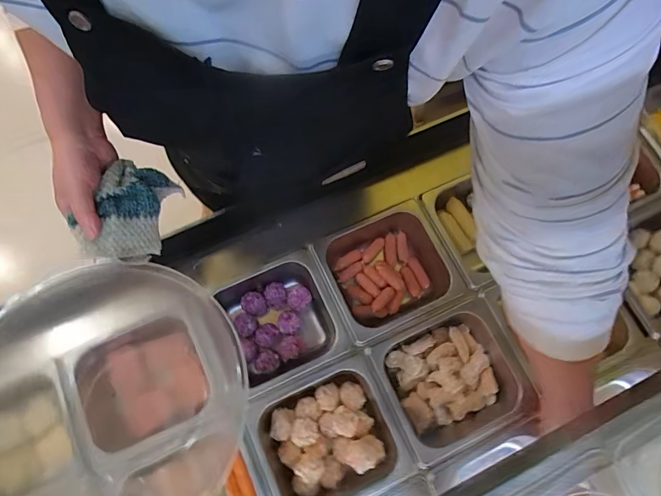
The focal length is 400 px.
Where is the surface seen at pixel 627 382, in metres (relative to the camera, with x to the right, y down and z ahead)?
(0.409, 0.185, 0.552)

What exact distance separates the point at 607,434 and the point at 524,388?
25.2cm

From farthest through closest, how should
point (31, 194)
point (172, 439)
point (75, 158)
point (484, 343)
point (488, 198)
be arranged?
point (31, 194), point (484, 343), point (172, 439), point (75, 158), point (488, 198)

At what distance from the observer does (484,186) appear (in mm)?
310

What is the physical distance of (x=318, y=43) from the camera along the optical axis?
24.2 cm

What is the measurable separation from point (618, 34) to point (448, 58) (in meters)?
0.080

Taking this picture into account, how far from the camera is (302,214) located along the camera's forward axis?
0.660 metres

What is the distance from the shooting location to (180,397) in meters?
0.536

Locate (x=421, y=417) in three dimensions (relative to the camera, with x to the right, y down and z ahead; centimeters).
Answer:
(12.4, 23.0, 54.1)

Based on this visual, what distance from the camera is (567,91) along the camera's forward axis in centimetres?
21.6

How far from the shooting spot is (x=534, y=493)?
271 mm

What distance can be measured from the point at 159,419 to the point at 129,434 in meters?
0.037

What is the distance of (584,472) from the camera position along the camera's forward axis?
0.885 feet

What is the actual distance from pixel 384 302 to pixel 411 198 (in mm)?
161

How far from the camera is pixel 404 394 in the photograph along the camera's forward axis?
21.49 inches

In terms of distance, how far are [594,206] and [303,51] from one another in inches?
8.33

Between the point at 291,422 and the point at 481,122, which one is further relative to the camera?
the point at 291,422

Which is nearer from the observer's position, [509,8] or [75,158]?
[509,8]

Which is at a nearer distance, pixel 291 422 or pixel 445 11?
pixel 445 11

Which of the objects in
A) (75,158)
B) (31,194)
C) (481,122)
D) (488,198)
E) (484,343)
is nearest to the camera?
(481,122)

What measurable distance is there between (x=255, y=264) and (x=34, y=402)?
1.130 feet

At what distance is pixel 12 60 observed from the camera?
2.095 meters

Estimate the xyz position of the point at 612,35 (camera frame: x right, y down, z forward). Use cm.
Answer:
(13.8, -10.4, 19.8)
